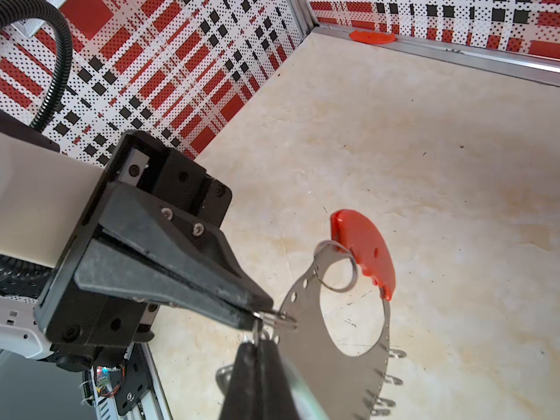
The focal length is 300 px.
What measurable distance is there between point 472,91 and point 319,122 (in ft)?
0.813

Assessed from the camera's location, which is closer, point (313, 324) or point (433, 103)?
point (313, 324)

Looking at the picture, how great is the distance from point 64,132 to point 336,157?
558 millimetres

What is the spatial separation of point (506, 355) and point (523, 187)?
0.628ft

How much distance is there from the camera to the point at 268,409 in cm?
6.9

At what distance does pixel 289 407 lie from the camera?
70 mm

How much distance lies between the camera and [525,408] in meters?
0.314

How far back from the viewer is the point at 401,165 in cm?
48.1

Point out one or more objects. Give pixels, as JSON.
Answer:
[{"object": "keyring", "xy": [332, 379]}, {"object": "blurred keys", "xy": [307, 411]}]

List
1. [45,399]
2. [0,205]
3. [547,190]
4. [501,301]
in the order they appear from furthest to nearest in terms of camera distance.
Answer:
[45,399], [547,190], [501,301], [0,205]

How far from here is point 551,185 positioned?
38.8cm

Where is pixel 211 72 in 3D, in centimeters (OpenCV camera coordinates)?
(-17.2, -31.8, 71.2)

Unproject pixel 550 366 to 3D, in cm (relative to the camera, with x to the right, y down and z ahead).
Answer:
(26.0, 14.1, 32.0)

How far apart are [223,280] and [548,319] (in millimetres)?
380

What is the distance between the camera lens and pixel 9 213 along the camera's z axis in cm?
10.8

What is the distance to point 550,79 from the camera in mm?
454

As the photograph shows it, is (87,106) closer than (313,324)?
No

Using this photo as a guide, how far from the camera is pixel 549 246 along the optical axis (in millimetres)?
362
